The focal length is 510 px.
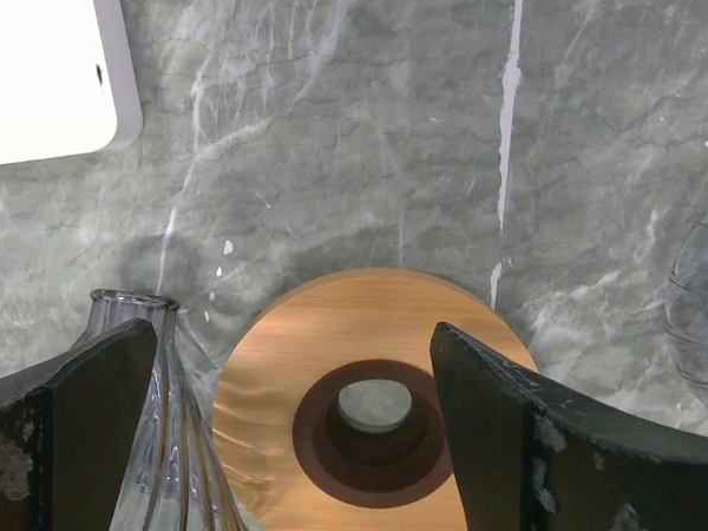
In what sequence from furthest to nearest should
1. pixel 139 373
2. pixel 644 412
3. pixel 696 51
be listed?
1. pixel 644 412
2. pixel 696 51
3. pixel 139 373

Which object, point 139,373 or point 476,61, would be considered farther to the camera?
point 476,61

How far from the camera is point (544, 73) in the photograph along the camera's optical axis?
177 mm

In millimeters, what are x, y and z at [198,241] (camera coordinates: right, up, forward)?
(-60, 9, 190)

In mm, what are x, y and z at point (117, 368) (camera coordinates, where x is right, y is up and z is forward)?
(-56, -25, 116)

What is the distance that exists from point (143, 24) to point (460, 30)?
0.108 m

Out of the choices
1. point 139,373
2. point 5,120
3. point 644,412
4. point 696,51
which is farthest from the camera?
point 644,412

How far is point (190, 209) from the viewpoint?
0.187m

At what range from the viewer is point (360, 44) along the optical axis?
0.173 meters

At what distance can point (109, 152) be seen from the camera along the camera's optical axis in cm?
18.1

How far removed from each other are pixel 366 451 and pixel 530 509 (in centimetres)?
12.4

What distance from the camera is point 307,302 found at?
17.0 cm

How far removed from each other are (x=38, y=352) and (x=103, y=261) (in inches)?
2.04

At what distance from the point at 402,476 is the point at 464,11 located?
165 millimetres

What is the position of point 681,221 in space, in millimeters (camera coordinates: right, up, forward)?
(116, 16, 191)

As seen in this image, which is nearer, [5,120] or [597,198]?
[5,120]

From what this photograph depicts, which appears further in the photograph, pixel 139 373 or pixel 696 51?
pixel 696 51

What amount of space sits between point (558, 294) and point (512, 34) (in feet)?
0.308

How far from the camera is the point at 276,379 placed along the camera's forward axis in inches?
6.97

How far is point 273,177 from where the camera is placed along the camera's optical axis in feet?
0.606

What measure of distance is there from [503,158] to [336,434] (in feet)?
0.393

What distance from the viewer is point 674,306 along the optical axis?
19.8cm

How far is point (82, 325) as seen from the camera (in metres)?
0.199
